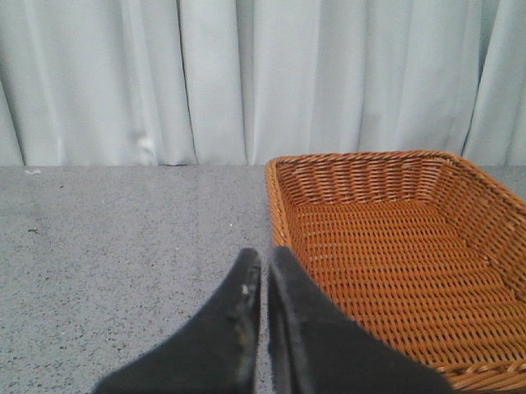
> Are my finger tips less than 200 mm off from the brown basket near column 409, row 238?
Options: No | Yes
No
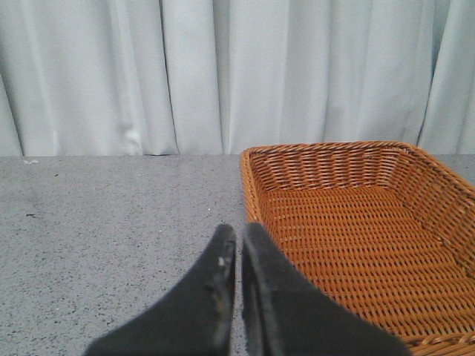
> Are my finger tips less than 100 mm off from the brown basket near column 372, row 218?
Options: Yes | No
No
